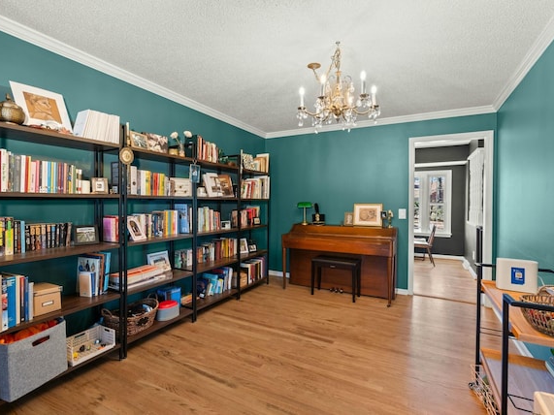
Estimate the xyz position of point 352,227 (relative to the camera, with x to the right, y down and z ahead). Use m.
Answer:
(1.08, 0.29, 4.23)

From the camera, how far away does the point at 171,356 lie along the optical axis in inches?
94.0

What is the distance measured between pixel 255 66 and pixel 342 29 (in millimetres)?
840

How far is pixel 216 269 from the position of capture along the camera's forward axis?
3.85m

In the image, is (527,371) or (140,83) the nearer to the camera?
(527,371)

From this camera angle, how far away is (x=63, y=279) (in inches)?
88.2

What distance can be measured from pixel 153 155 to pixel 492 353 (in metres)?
3.05

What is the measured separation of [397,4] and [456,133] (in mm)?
2706

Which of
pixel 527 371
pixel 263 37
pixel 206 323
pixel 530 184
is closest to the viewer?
pixel 527 371

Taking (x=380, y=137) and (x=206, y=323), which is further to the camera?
(x=380, y=137)

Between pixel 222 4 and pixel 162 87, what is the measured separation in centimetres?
155

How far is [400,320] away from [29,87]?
3961mm

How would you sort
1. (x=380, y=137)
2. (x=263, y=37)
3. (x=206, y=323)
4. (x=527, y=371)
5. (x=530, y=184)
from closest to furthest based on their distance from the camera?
(x=527, y=371), (x=263, y=37), (x=530, y=184), (x=206, y=323), (x=380, y=137)

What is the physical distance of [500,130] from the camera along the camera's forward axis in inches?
141

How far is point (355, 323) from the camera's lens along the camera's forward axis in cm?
314

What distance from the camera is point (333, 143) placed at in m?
4.63

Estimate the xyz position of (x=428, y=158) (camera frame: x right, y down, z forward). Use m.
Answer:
(3.53, -1.15, 6.93)

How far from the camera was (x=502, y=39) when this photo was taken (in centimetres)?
216

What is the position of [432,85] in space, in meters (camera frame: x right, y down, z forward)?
(1.59, -1.25, 3.03)

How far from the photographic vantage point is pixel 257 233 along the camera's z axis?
193 inches

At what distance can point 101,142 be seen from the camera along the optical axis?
2.15 meters

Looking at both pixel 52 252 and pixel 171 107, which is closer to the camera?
pixel 52 252

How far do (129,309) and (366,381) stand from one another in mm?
2116
